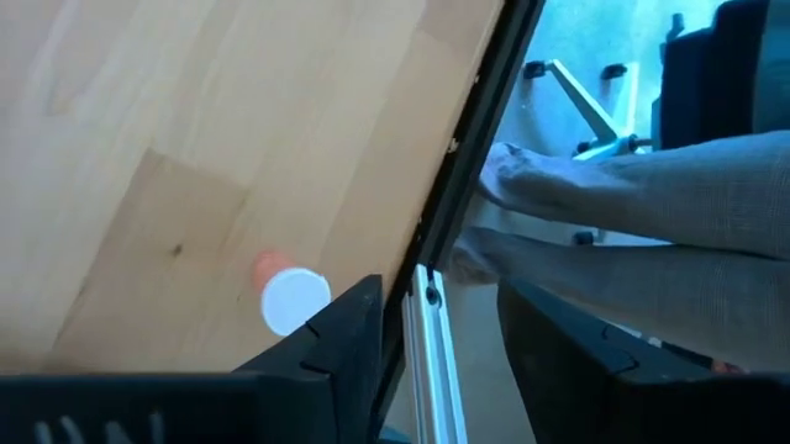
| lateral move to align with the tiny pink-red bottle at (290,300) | 1.9 in left |
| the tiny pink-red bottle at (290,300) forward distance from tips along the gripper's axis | 1.1 in |
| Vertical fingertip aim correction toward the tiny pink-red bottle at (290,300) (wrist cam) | down |
